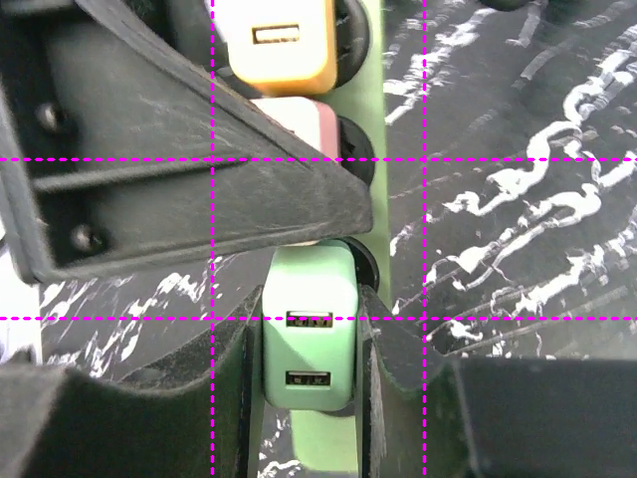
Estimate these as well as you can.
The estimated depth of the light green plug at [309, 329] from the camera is 119 mm.
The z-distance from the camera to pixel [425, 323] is 287 mm.
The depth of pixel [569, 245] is 257 mm.
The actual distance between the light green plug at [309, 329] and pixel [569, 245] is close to 210 mm.
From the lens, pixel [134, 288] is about 462 mm away.
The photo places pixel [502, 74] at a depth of 322 mm.
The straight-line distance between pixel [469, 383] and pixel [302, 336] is 88 mm.
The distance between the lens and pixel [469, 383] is 33 mm.
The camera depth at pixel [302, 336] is 119 mm.
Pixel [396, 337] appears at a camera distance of 94 mm.
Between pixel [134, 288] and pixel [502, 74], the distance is 402 mm.
